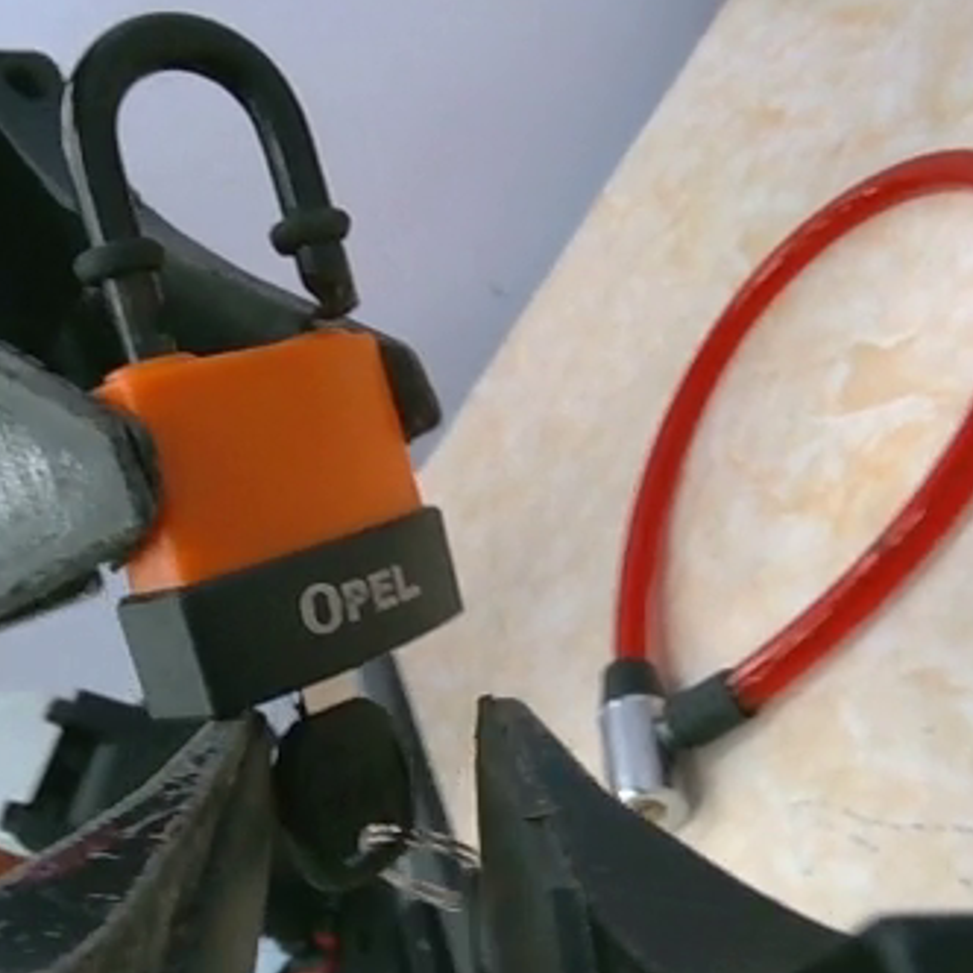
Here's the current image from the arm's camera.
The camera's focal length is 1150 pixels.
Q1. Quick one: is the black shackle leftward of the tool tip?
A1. Yes

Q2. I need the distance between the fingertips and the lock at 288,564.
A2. About 2.5 centimeters

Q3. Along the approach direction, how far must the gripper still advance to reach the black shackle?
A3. About 5.7 centimeters

